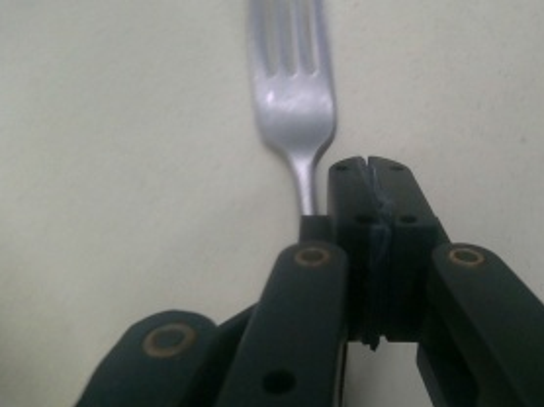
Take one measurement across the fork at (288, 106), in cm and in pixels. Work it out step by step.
Physical size ≈ 2.3 cm
Edges: (255, 110), (335, 102)
Apparent size = sqrt((335 - 255)^2 + (110 - 102)^2) = 80 px
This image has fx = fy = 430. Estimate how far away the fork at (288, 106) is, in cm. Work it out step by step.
Distance = focal length * physical size / apparent size = 430 * 2.3 / 80 = 12.4 cm
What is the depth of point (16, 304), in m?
0.11
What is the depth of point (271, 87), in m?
0.12
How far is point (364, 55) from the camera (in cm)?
12.8
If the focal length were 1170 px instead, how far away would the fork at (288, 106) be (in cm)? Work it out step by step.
Distance = focal length * physical size / apparent size = 1170 * 2.3 / 80 = 33.6 cm
